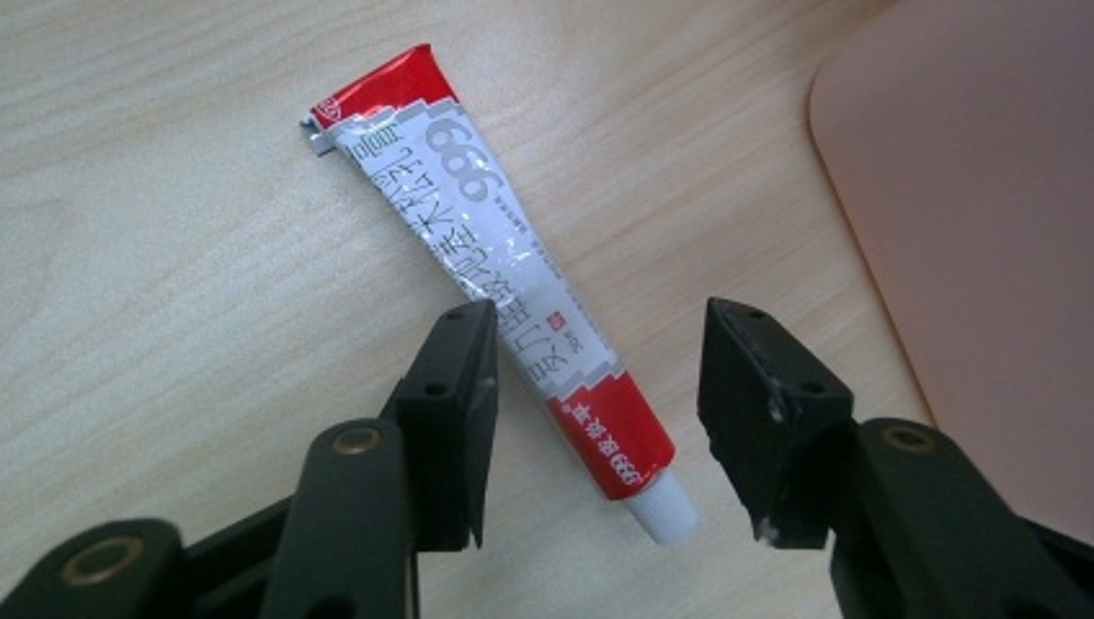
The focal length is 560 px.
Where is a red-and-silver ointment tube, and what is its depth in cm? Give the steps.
Location: (393, 119)
Edges: (359, 79), (617, 498)
Apparent span = √((617 − 359)² + (498 − 79)²) = 492 px
Physical span ≈ 10.4 cm
Depth = focal length × physical span ÷ apparent span = 560 × 10.4 ÷ 492 = 11.8 cm
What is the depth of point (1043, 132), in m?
0.101
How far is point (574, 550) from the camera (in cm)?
14.7
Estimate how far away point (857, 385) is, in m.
0.165
